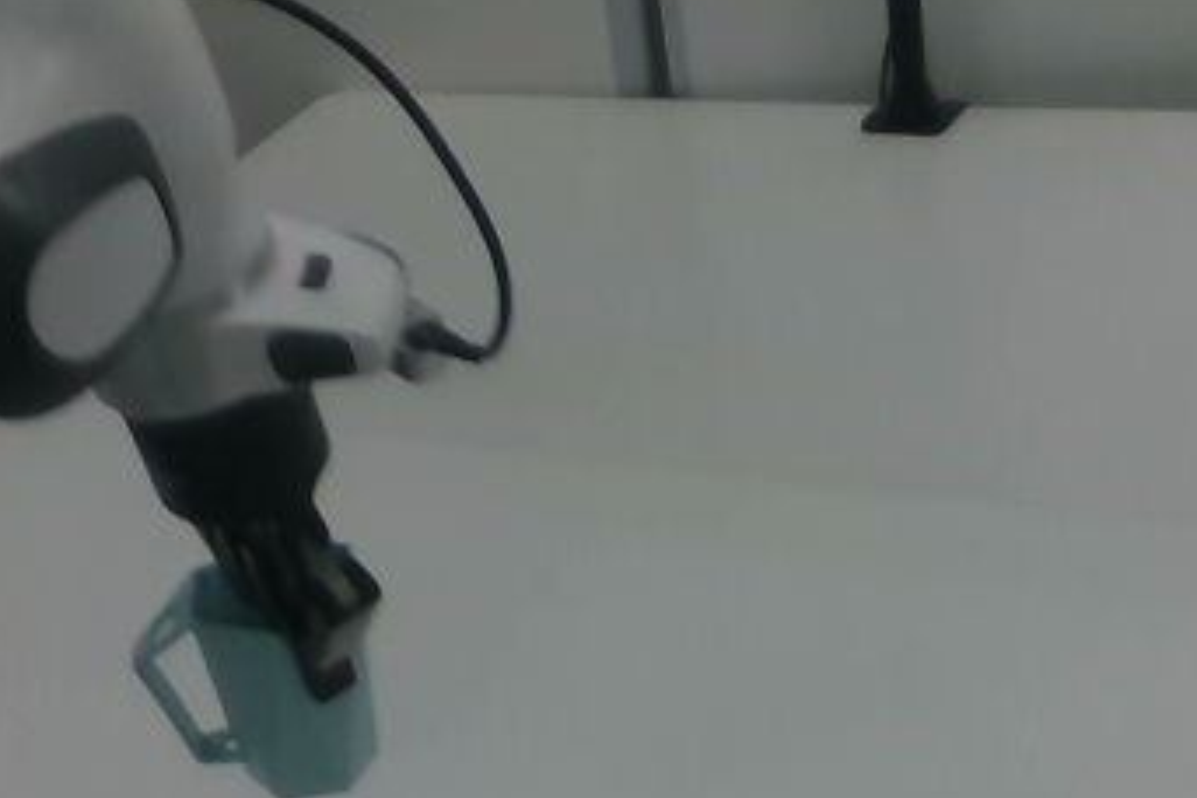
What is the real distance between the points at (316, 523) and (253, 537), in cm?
3.1
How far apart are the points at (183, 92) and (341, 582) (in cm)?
21.1
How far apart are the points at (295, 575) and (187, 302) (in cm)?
14.7
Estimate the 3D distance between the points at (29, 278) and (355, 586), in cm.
22.4
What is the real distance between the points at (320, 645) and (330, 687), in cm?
5.1
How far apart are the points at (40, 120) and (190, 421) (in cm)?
15.9
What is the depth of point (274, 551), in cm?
86.8
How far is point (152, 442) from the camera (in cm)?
82.8
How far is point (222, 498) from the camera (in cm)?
84.0
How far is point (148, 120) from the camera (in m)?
0.731
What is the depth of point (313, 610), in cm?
86.9
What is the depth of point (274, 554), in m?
0.871
